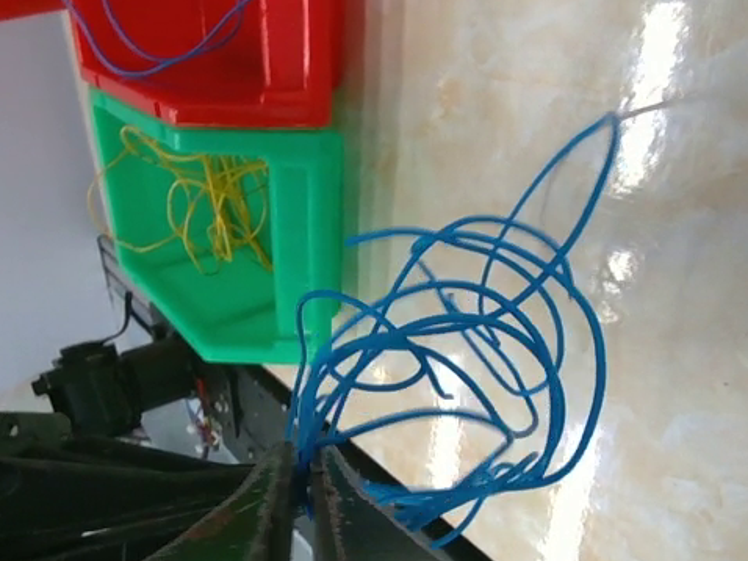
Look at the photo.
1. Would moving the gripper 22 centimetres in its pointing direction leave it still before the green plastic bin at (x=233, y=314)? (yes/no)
no
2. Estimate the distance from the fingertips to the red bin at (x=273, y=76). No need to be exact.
17 centimetres
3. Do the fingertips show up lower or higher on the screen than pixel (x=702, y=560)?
higher
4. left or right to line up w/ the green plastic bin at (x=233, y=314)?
left
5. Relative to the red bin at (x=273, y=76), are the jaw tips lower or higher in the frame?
lower
